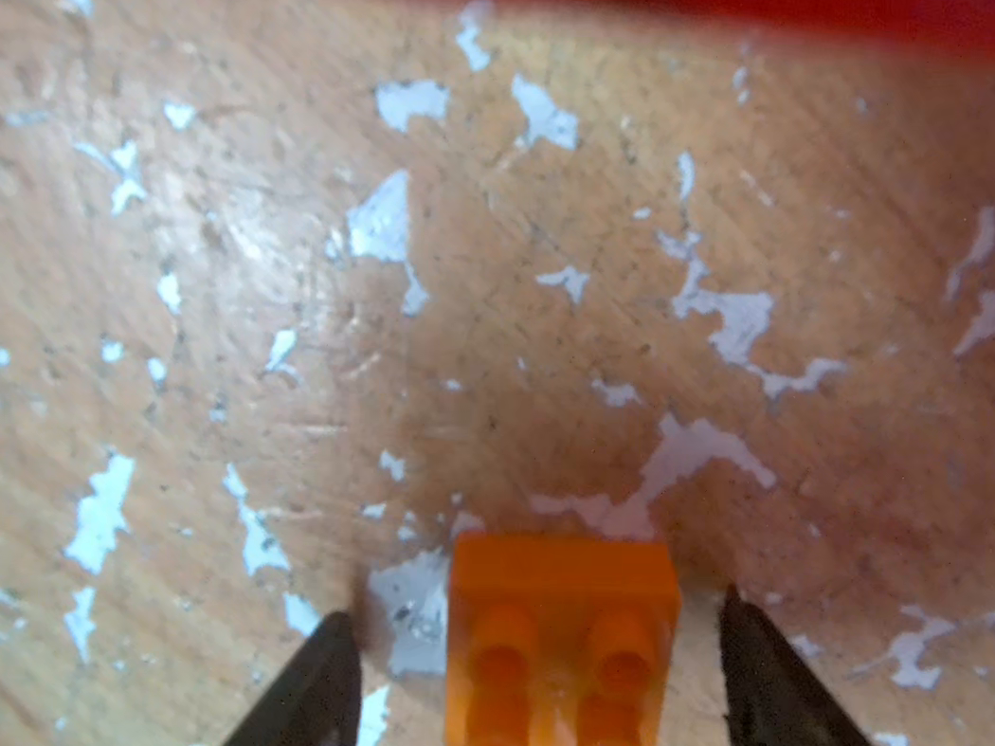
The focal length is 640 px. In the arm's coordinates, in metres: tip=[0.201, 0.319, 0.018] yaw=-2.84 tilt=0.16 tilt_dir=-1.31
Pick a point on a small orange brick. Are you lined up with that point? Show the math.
Small orange brick: pixel (563, 660)
Spot straight below the gripper: (546, 643)
Gap right in the image ≈ 0.002 m
Gap up in the image ≈ 0.004 m
Image right, in the arm's axes = (cos(yaw), sin(yaw)) = (cos(-2.84), sin(-2.84)) = (-0.955, -0.297)
Image up, in the arm's axes = (-sin(yaw), cos(yaw)) = (0.297, -0.955)
Move = gap right × image right + gap up × image up = 0.002 × (-0.955, -0.297) + 0.004 × (0.297, -0.955) = (-0.001, -0.004) m
Goal = tip + move = (0.201, 0.319) + (-0.001, -0.004) = (0.200, 0.315) m
Distance to move = √((-0.001)² + (-0.004)²) = 0.004 m
Lined up (within 0.02 m)? 0.004 < 0.02, so yes
